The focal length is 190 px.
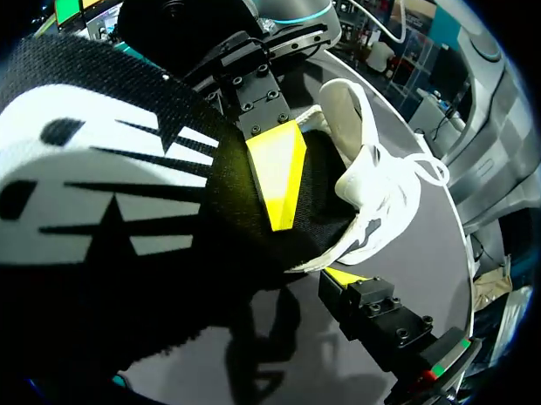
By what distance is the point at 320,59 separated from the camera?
0.473 m

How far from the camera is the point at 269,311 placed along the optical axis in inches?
6.30

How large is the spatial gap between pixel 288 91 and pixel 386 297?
383mm

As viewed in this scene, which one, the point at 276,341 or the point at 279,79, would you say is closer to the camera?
the point at 276,341

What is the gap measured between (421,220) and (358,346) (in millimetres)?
212

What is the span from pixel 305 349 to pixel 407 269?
6.58 inches

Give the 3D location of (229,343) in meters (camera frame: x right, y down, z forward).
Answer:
(-0.039, 0.140, 0.140)

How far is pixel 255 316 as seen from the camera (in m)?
0.156

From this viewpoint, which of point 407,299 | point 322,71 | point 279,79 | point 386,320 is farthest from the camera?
point 322,71

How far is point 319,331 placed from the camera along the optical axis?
153 millimetres

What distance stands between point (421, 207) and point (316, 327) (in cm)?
25.4

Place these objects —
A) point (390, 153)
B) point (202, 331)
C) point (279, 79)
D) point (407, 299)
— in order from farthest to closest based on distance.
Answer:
point (279, 79)
point (390, 153)
point (407, 299)
point (202, 331)

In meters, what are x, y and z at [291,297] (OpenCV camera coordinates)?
(0.022, 0.096, 0.168)

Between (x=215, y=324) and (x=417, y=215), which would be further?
(x=417, y=215)

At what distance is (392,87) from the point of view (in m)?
1.495

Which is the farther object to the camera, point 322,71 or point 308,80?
point 322,71

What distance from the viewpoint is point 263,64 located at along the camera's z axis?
0.077m

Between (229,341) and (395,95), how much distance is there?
2438mm

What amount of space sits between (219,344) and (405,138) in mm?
493

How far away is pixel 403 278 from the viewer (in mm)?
183

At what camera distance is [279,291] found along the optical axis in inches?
6.70

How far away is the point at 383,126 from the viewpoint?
1.052 feet

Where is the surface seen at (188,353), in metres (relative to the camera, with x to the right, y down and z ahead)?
(-0.082, 0.155, 0.128)
